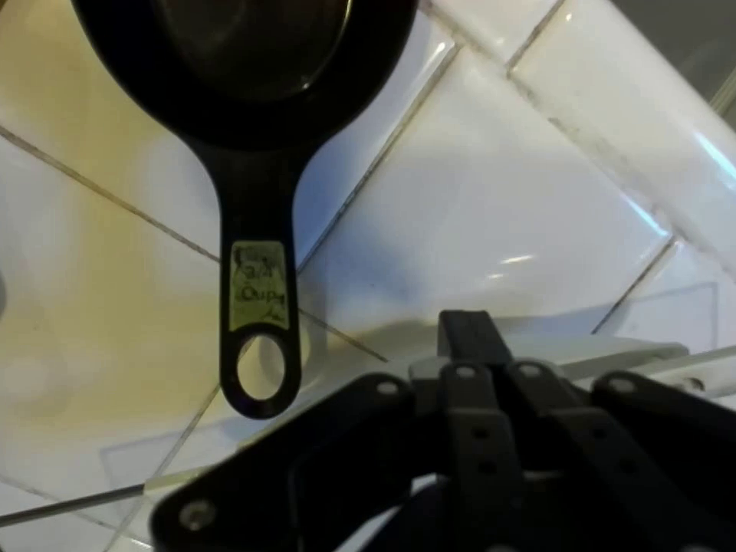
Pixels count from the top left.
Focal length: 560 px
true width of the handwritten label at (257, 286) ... 1.5cm
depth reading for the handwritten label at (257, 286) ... 15.2cm
